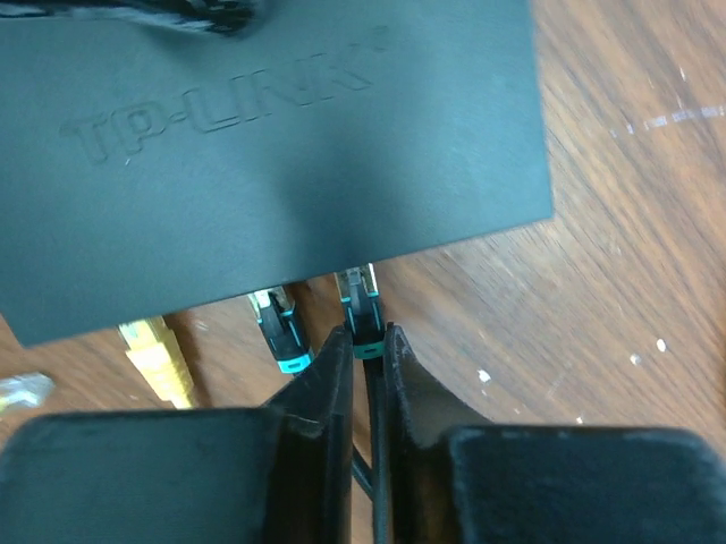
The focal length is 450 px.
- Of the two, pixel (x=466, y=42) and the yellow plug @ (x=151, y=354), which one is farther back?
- The yellow plug @ (x=151, y=354).
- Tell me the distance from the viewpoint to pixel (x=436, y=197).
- About 120 millimetres.
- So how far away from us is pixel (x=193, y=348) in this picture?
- About 161 millimetres.
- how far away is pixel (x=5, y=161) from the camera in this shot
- About 110 millimetres.
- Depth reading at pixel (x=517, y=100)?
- About 113 millimetres.
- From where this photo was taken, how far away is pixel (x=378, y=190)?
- About 118 millimetres.
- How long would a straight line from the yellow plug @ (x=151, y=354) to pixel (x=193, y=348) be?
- About 17 millimetres.
